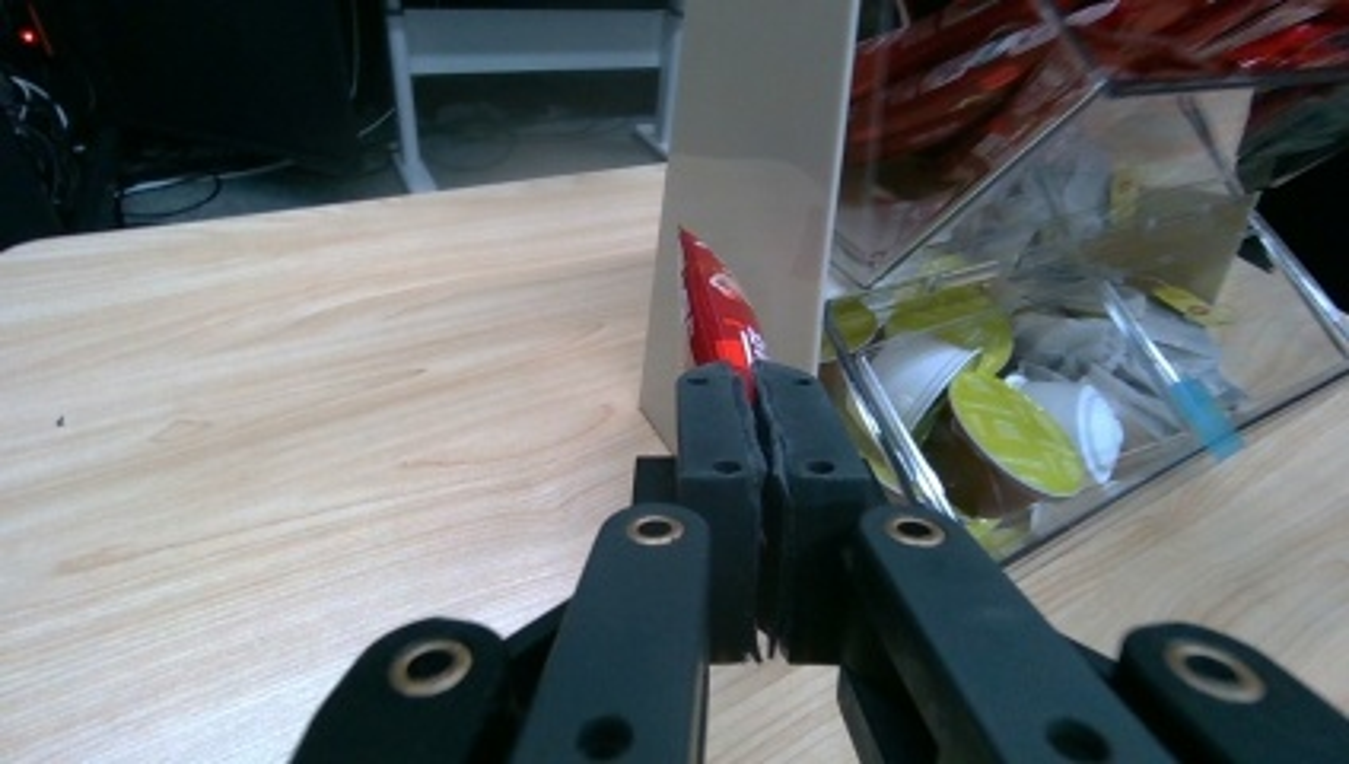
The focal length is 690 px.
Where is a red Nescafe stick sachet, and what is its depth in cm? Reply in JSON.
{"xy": [717, 319], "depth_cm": 14.8}
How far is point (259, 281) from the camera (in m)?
0.37
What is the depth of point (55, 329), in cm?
32.5
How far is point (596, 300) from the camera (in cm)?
39.9
